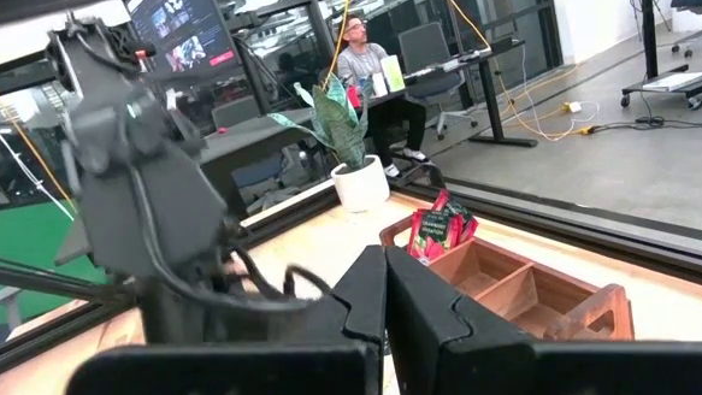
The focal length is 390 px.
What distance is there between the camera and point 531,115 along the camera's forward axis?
11.497 feet

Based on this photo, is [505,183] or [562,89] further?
[562,89]

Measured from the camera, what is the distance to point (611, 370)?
35 mm

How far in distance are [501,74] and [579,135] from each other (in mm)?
1643

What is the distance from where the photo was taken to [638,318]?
309mm

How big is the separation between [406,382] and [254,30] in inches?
150.51

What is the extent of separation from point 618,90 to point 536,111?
0.647 meters

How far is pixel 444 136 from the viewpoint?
3.855 metres

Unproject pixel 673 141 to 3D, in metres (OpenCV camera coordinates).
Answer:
(1.899, -0.329, 2.257)

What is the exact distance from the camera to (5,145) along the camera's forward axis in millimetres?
3018

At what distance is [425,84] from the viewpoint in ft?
8.925

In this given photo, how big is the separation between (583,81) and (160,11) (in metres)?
4.000

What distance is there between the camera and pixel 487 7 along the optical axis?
4075 mm

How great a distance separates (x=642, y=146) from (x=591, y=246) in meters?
2.487

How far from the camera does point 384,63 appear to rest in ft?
7.507

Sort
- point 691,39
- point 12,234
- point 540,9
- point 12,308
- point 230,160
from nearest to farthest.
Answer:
point 230,160 < point 12,308 < point 12,234 < point 691,39 < point 540,9

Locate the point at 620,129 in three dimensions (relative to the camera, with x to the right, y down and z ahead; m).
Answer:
(1.857, -0.468, 2.645)

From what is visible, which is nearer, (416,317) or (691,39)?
(416,317)

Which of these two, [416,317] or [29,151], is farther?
[29,151]

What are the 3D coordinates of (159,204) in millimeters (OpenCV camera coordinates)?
(-100, 3, 204)

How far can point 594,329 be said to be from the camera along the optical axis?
0.274 m

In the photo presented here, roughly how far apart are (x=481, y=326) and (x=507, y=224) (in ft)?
1.541

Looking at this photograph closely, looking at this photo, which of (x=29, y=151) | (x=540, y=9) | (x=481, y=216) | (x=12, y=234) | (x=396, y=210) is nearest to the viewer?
(x=481, y=216)
